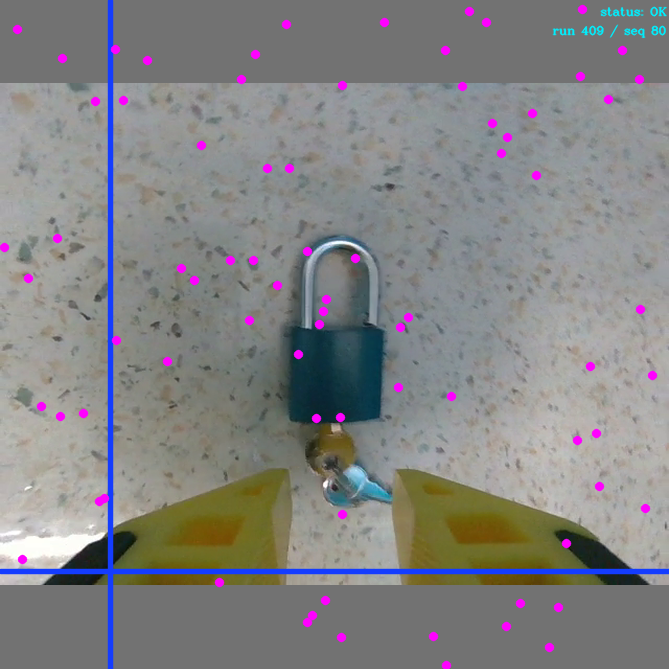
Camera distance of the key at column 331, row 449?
112 mm.
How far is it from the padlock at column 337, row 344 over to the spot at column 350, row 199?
39 mm.
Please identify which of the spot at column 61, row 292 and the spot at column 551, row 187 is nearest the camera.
The spot at column 61, row 292.
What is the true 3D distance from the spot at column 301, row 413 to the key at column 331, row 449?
15 mm.
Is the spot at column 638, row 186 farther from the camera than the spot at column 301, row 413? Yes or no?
Yes.
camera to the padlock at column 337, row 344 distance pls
102 mm.
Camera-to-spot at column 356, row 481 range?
119 mm.
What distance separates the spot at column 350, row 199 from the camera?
109 mm.
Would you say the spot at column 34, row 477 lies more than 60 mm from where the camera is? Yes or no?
Yes.
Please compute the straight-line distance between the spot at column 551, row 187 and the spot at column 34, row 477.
166 mm.
